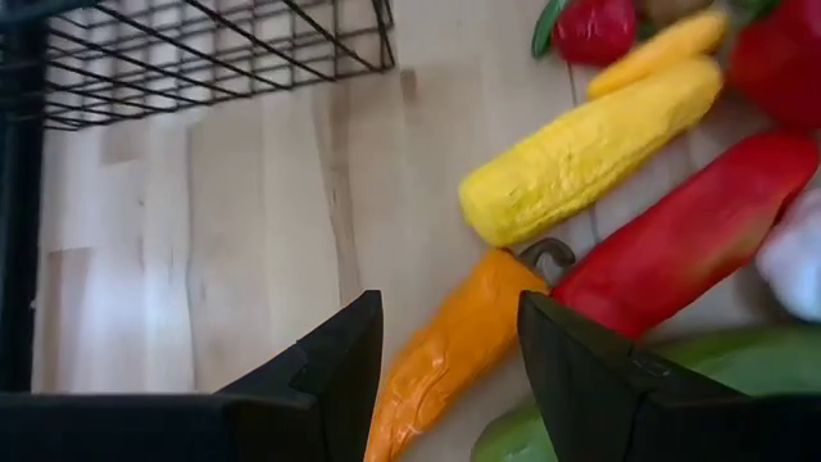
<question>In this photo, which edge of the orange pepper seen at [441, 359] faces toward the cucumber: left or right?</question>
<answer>Right.</answer>
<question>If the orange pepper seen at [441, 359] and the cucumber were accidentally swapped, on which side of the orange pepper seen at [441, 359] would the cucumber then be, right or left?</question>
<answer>Left.</answer>
